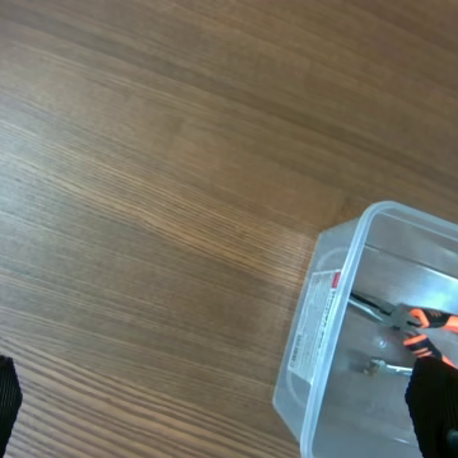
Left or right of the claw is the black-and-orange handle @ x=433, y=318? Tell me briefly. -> Easy: right.
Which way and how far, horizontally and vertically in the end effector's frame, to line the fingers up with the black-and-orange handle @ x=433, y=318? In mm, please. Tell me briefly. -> Move 196 mm right and 163 mm down.
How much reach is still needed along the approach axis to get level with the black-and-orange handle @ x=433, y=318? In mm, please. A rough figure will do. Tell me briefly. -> 229 mm more.
